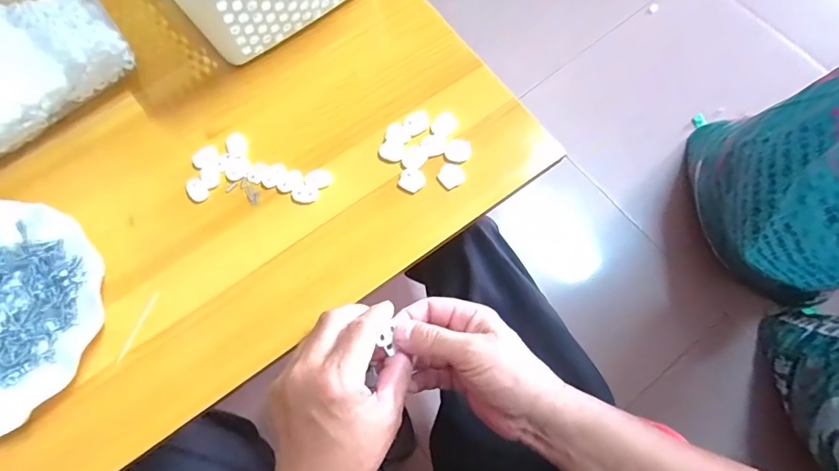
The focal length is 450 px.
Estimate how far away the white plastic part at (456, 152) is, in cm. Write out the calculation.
Edge pixels: (443, 151), (472, 151)
True span ~ 2.6 cm
Span in pixels = 472 - 443 = 29 px
Distance from the camera = focal length * true span / span in pixels = 450 * 2.6 / 29 = 40.3 cm
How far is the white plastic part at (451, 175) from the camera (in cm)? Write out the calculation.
Edge pixels: (440, 183), (462, 167)
True span ~ 2.4 cm
Span in pixels = sqrt((462 - 440)**2 + (183 - 167)**2) = 27 px
Distance from the camera = focal length * true span / span in pixels = 450 * 2.4 / 27 = 40.0 cm
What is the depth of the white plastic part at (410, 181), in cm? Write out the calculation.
Edge pixels: (397, 181), (426, 181)
True span ~ 2.6 cm
Span in pixels = 426 - 397 = 29 px
Distance from the camera = focal length * true span / span in pixels = 450 * 2.6 / 29 = 40.3 cm
